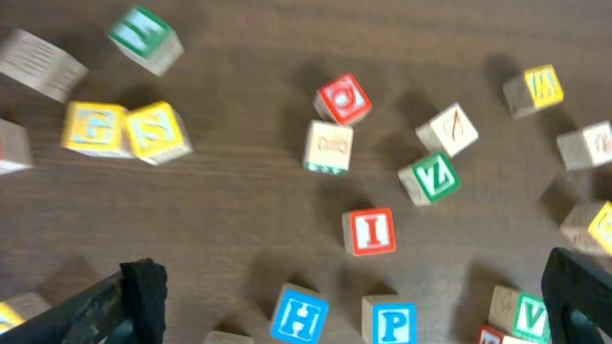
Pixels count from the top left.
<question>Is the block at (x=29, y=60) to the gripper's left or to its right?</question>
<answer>left</answer>
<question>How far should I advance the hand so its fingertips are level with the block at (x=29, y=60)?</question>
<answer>around 0.164 meters</answer>
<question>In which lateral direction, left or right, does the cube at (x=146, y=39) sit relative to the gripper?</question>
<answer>left</answer>
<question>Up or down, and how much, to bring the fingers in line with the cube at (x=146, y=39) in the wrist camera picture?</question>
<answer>0.031 meters up</answer>
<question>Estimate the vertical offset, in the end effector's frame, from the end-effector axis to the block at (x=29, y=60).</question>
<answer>0.022 meters up</answer>
